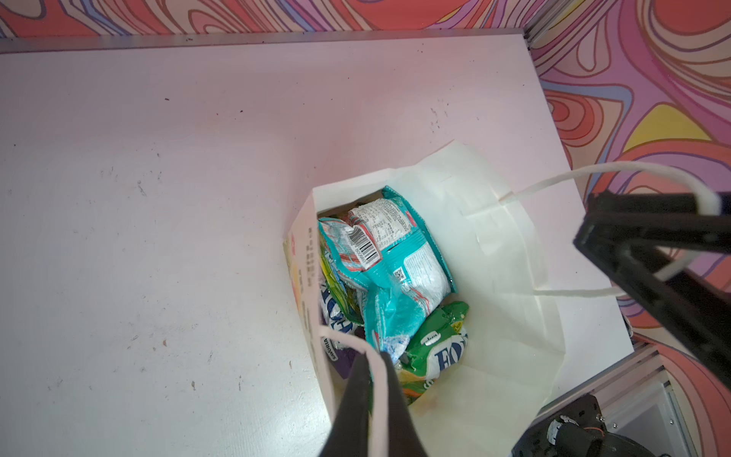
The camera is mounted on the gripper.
* **lateral move to align with the green packet at [435, 349]:** 73 mm to the right.
* **the green packet at [435, 349] forward separation from fingertips along the tool axis:** 124 mm.
* **gap fingertips the teal packet at [387, 258]:** 163 mm.
